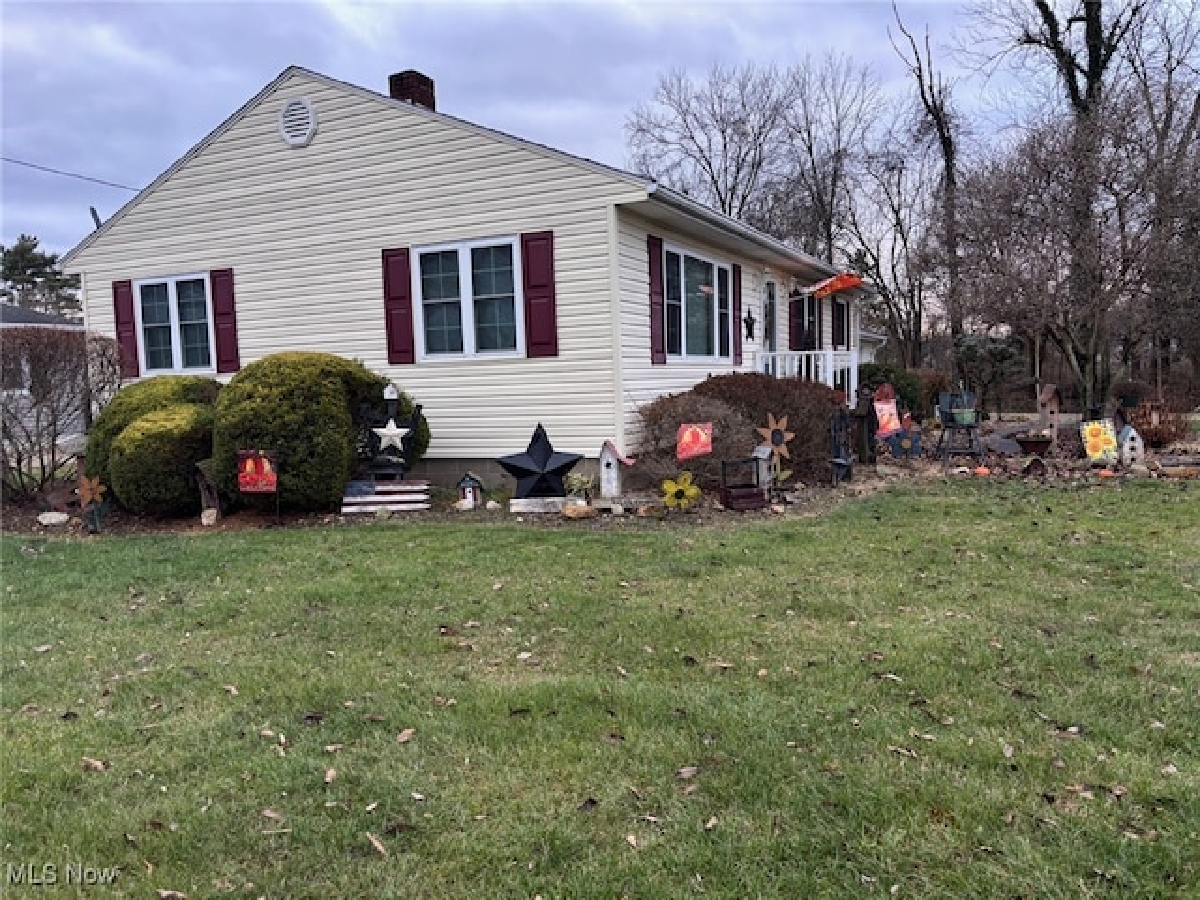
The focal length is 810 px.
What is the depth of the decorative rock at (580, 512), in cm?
773.8
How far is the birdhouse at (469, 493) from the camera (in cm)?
864.1
